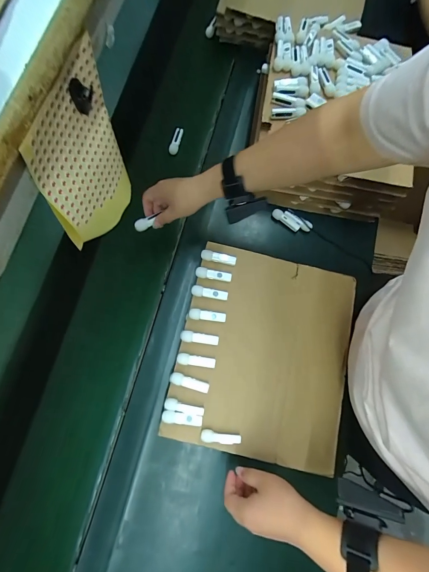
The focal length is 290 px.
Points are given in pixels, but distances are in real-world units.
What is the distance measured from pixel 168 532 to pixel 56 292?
46.2cm

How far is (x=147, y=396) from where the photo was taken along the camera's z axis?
1.759 feet

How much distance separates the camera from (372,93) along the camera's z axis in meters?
0.287

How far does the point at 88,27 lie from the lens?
17.9 centimetres

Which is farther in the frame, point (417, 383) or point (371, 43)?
point (371, 43)

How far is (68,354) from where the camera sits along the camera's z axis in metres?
0.559

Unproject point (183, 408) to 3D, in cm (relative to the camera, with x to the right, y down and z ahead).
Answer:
(-5.1, 20.1, 47.0)

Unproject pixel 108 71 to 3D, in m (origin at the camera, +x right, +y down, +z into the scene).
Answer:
(-0.377, -0.765, 1.019)

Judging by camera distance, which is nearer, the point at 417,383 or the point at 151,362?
the point at 417,383

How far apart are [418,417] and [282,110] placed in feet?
1.757

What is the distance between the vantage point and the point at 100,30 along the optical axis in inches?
7.60

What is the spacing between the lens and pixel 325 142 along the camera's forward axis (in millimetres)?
349

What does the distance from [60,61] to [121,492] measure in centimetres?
58.5

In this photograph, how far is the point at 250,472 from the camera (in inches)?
15.90

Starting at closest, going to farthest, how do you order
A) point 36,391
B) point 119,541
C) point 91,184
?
1. point 91,184
2. point 119,541
3. point 36,391

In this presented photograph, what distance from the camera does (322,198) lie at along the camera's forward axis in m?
0.588

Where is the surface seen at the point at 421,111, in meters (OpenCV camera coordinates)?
(0.166, -0.140, 0.228)

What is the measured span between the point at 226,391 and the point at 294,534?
201mm

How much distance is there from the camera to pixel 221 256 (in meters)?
0.533

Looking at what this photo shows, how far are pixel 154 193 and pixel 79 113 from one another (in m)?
0.288

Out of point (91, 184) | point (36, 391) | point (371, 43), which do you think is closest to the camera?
point (91, 184)

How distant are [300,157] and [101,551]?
0.676 m

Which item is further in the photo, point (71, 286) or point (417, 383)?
point (71, 286)
